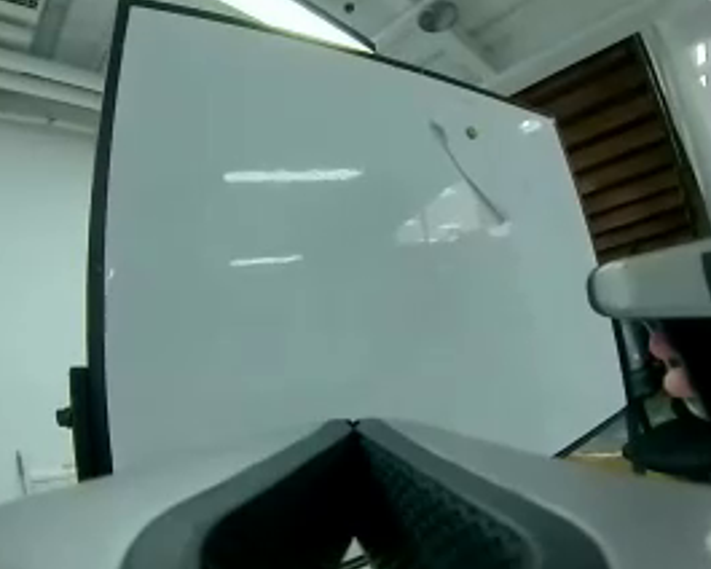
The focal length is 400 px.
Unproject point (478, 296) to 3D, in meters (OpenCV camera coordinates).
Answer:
(0.237, 0.027, 0.771)

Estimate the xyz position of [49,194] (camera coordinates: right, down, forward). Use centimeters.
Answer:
(-177.4, -46.1, 194.7)

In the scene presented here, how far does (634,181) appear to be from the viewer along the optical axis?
109.97 inches

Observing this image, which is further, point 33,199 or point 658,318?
point 33,199

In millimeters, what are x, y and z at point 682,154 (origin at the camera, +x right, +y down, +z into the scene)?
(2620, -919, 2627)

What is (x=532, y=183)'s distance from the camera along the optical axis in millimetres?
957

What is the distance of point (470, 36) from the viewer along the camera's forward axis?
215.6 cm

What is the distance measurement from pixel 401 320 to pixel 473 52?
85.97 inches

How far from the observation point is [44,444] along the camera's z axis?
6.173 feet

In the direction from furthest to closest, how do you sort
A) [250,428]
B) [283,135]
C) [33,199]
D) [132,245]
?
[33,199] > [283,135] > [250,428] > [132,245]

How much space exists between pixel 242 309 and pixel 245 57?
16.56 inches

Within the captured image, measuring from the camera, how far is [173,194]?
502 millimetres

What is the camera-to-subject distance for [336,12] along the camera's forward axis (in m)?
1.79

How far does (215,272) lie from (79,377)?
211 millimetres

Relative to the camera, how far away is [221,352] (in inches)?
19.98

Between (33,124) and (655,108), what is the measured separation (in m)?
4.17

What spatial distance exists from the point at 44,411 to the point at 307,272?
87.72 inches

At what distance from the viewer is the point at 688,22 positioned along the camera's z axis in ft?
6.20

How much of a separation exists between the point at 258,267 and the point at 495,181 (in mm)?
591

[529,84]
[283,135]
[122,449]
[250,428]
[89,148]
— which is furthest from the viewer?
[529,84]

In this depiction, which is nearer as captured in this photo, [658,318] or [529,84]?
[658,318]

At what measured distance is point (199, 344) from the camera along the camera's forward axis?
49.4 centimetres

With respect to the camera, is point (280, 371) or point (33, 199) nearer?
point (280, 371)
